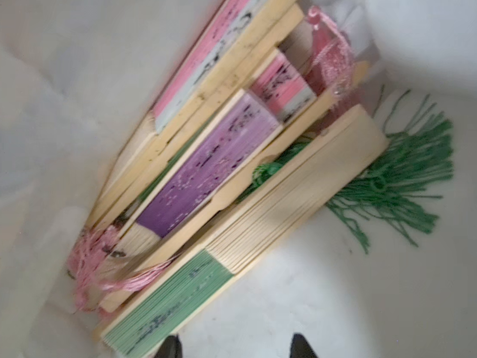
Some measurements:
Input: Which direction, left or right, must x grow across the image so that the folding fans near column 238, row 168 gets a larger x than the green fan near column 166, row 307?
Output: right
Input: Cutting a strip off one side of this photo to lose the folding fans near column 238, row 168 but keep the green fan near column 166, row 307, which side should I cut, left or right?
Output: right
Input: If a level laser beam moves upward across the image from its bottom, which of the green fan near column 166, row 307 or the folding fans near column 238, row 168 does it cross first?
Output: the green fan
